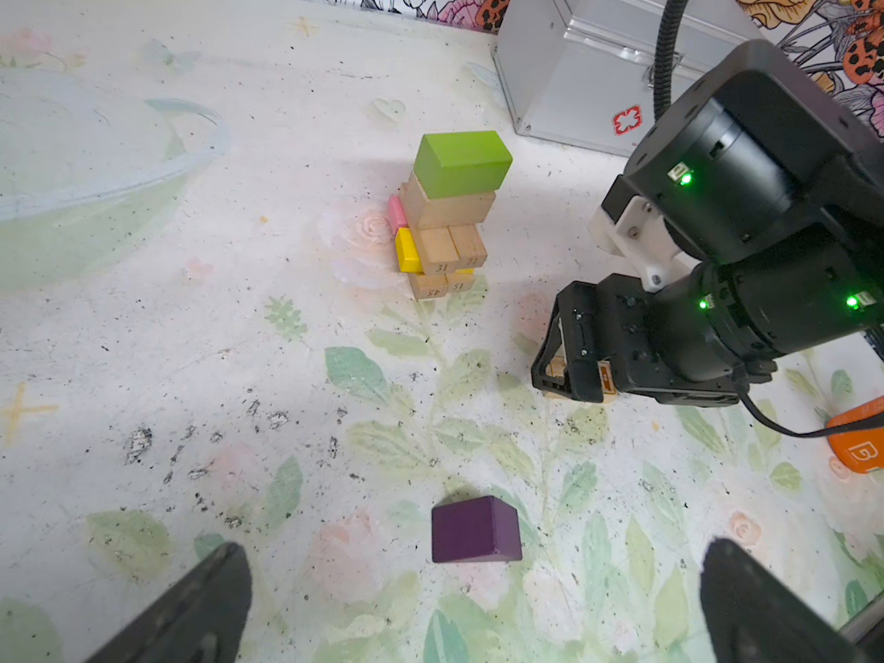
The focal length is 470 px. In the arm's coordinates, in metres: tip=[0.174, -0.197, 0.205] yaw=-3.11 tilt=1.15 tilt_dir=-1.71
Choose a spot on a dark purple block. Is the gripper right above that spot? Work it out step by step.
Dark purple block: at (475, 526)
Spot straight below the gripper: (340, 645)
Offset right in the image ≈ 0.064 m
Offset up in the image ≈ 0.053 m
Image right, in the arm's axes = (cos(yaw), sin(yaw)) = (cos(-3.11), sin(-3.11)) = (-1.000, -0.032)
Image up, in the arm's axes = (-sin(yaw), cos(yaw)) = (0.032, -1.000)
Move = offset right × image right + offset up × image up = 0.064 × (-1.000, -0.032) + 0.053 × (0.032, -1.000) = (-0.062, -0.055) m
Target = tip + move = (0.174, -0.197) + (-0.062, -0.055) = (0.112, -0.252) m
Length of the move = √((-0.062)² + (-0.055)²) = 0.083 m
Lined up (within 0.02 m)? 0.083 ≥ 0.02, so no
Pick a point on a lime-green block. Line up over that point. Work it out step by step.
Lime-green block: at (461, 163)
Spot straight below the gripper: (340, 645)
Offset right in the image ≈ 0.023 m
Offset up in the image ≈ 0.242 m
Image right, in the arm's axes = (cos(yaw), sin(yaw)) = (cos(-3.11), sin(-3.11)) = (-1.000, -0.032)
Image up, in the arm's axes = (-sin(yaw), cos(yaw)) = (0.032, -1.000)
Move = offset right × image right + offset up × image up = 0.023 × (-1.000, -0.032) + 0.242 × (0.032, -1.000) = (-0.015, -0.243) m
Target = tip + move = (0.174, -0.197) + (-0.015, -0.243) = (0.159, -0.440) m
Length of the move = √((-0.015)² + (-0.243)²) = 0.243 m
Lined up to begin with (within 0.02 m)? 0.243 ≥ 0.02, so no
